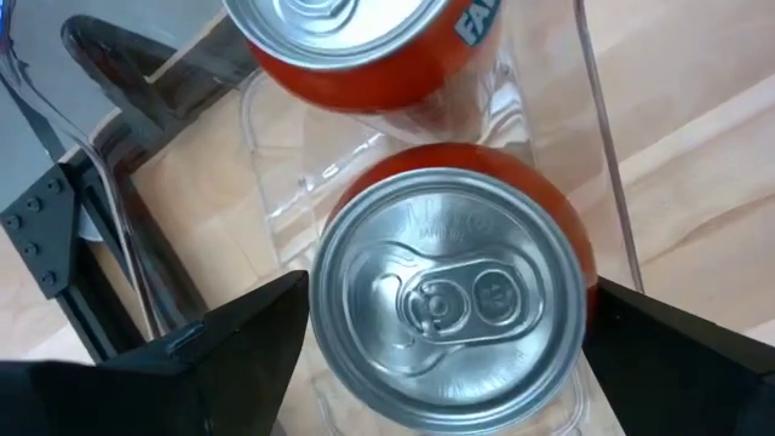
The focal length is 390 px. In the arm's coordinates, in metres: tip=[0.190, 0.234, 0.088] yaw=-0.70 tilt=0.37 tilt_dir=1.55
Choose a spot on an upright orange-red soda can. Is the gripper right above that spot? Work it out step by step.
Upright orange-red soda can: pixel (454, 302)
Where the gripper would land: (427, 290)
Error right in the picture ≈ 0.010 m
Error up in the picture ≈ 0.003 m
Picture right, in the arm's axes = (cos(yaw), sin(yaw)) = (cos(-0.70), sin(-0.70)) = (0.765, -0.644)
Picture up, in the arm's axes = (-sin(yaw), cos(yaw)) = (0.644, 0.765)
Move = error right × picture right + error up × picture up = 0.010 × (0.765, -0.644) + 0.003 × (0.644, 0.765) = (0.010, -0.004) m
Target = tip + move = (0.190, 0.234) + (0.010, -0.004) = (0.200, 0.230) m
Distance to move = √(0.010² + (-0.004)²) = 0.011 m
Lined up (within 0.02 m)? 0.011 < 0.02, so yes
